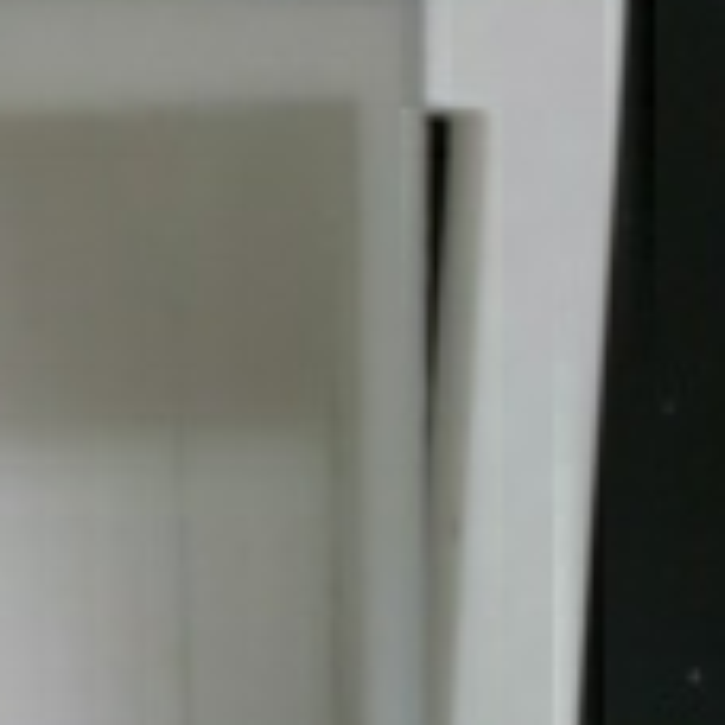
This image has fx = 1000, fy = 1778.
<question>Please tell me whether point x=569, y=155 or point x=670, y=391 is farther from the camera.</question>
<answer>Looks like point x=670, y=391.</answer>
<question>Give me the depth of point x=486, y=588.</question>
<answer>Maybe 157 millimeters.</answer>
<question>What's the depth to point x=486, y=162?</question>
<answer>Maybe 154 millimeters.</answer>
<question>Calculate the distance from point x=531, y=492 to point x=588, y=41.</question>
<answer>About 40 millimeters, straight-line.</answer>
<question>Is point x=588, y=41 nearer than 63 millimeters to the camera or not?</question>
<answer>no</answer>
<question>does the camera sit more than 400 millimeters from point x=531, y=492</question>
<answer>no</answer>
<question>Could you estimate how far point x=575, y=511 is from the camera?</question>
<answer>158 millimeters.</answer>
